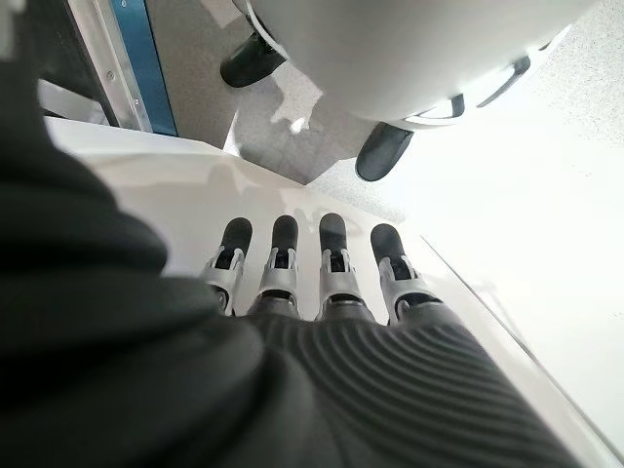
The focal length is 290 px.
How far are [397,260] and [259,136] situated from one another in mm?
472

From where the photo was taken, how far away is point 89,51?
0.958ft

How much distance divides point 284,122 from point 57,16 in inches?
12.84

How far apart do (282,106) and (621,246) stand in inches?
24.58

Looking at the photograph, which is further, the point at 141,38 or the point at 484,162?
the point at 484,162

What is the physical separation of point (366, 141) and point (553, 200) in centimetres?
33.4

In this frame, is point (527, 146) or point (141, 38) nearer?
point (141, 38)

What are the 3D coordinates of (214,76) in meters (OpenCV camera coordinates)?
(-0.130, -0.284, 0.518)

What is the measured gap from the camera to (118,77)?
0.33 meters

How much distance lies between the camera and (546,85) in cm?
45.8

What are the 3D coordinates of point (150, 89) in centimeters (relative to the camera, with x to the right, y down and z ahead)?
(-16.7, -18.0, 35.6)

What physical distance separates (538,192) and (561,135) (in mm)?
96

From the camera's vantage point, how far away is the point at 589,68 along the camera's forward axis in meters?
0.44

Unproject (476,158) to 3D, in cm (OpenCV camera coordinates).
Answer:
(32.7, -13.5, 50.5)

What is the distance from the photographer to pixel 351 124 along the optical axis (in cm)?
49.4

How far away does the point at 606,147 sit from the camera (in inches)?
17.94

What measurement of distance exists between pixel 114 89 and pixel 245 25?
264 mm

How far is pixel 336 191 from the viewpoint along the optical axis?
56.1 centimetres

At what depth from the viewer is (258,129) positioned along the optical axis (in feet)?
1.72

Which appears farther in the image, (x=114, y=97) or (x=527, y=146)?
(x=527, y=146)

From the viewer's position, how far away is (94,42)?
286mm
